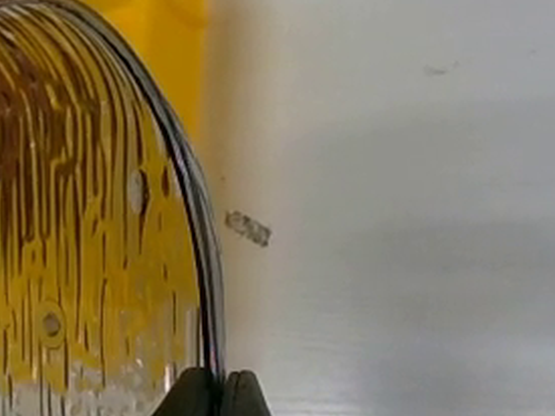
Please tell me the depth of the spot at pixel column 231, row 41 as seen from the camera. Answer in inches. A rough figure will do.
17 in
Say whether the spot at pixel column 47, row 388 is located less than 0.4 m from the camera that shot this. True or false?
true
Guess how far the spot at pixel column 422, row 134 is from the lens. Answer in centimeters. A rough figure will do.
36 cm
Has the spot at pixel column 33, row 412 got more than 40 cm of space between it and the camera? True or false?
false
